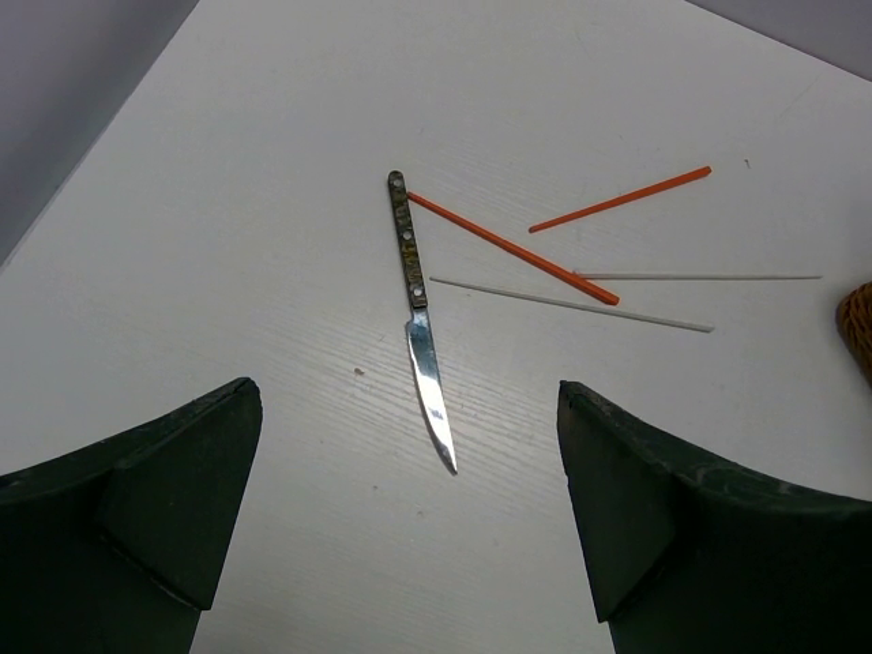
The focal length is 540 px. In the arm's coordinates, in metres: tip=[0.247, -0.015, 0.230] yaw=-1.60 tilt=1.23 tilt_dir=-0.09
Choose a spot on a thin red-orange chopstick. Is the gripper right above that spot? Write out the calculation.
Thin red-orange chopstick: pixel (534, 259)
Going straight down, the gripper lands at: (356, 467)
Gap right in the image ≈ 0.131 m
Gap up in the image ≈ 0.162 m
Image right, in the arm's axes = (cos(yaw), sin(yaw)) = (cos(-1.60), sin(-1.60)) = (-0.029, -1.000)
Image up, in the arm's axes = (-sin(yaw), cos(yaw)) = (1.000, -0.029)
Move = gap right × image right + gap up × image up = 0.131 × (-0.029, -1.000) + 0.162 × (1.000, -0.029) = (0.158, -0.136) m
Goal = tip + move = (0.247, -0.015) + (0.158, -0.136) = (0.405, -0.151) m
Length of the move = √(0.158² + (-0.136)²) = 0.208 m
Lined up (within 0.02 m)? 0.208 ≥ 0.02, so no
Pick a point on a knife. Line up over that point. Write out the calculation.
Knife: pixel (418, 334)
Going straight down, the gripper lands at: (356, 467)
Gap right in the image ≈ 0.040 m
Gap up in the image ≈ 0.095 m
Image right, in the arm's axes = (cos(yaw), sin(yaw)) = (cos(-1.60), sin(-1.60)) = (-0.029, -1.000)
Image up, in the arm's axes = (-sin(yaw), cos(yaw)) = (1.000, -0.029)
Move = gap right × image right + gap up × image up = 0.040 × (-0.029, -1.000) + 0.095 × (1.000, -0.029) = (0.094, -0.043) m
Goal = tip + move = (0.247, -0.015) + (0.094, -0.043) = (0.341, -0.058) m
Length of the move = √(0.094² + (-0.043)²) = 0.103 m
Lined up before moving (within 0.02 m)? 0.103 ≥ 0.02, so no
